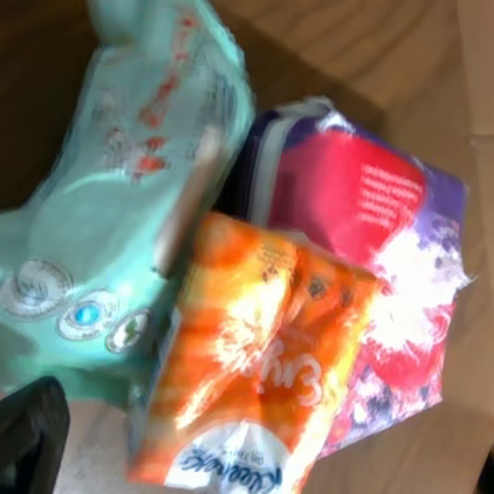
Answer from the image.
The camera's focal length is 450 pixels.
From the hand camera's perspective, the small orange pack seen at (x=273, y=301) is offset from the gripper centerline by 10 mm up.
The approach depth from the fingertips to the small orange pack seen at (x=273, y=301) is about 27 mm.
